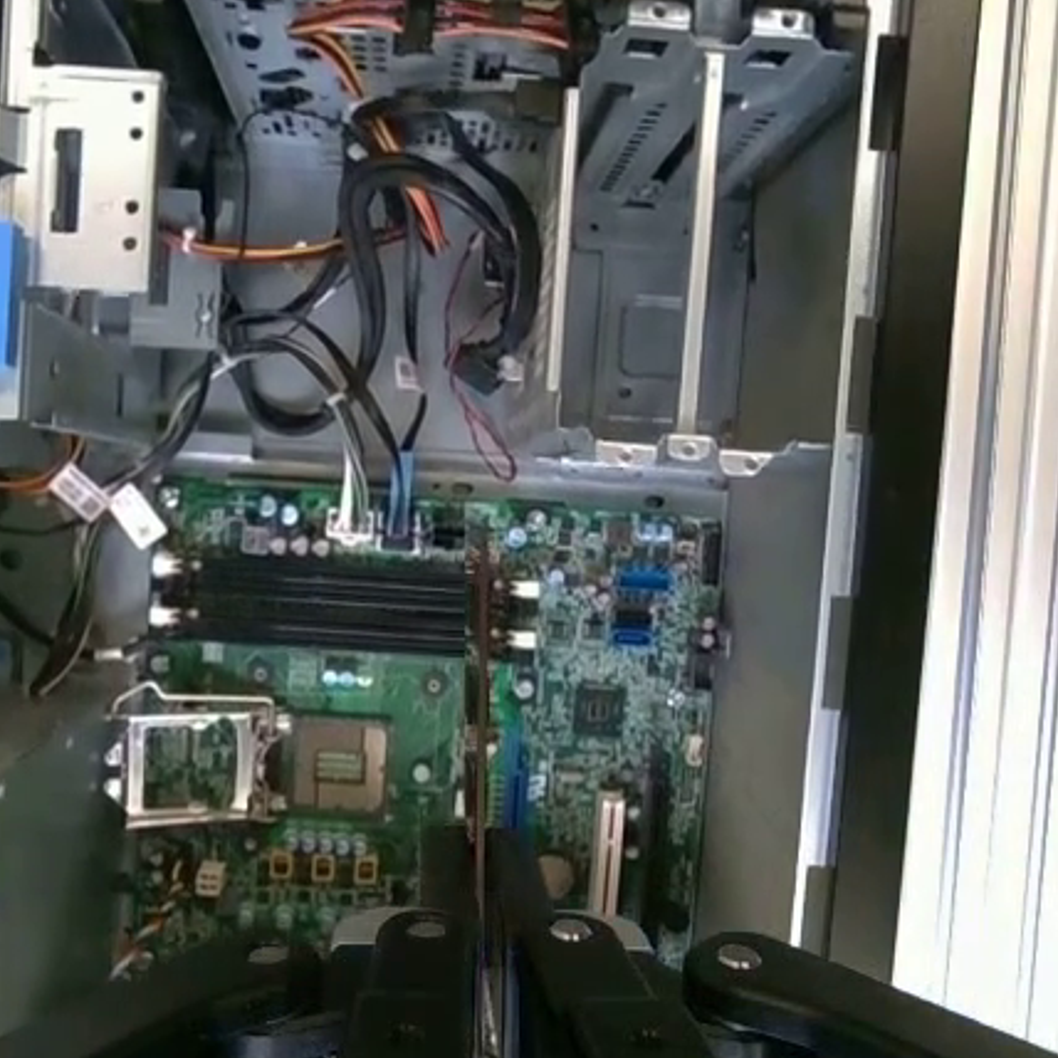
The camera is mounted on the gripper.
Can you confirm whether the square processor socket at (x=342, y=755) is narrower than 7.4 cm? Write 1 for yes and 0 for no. 1
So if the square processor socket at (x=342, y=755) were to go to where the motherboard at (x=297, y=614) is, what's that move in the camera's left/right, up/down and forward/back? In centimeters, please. Left 1.8 cm / up 6.1 cm / back 0.8 cm.
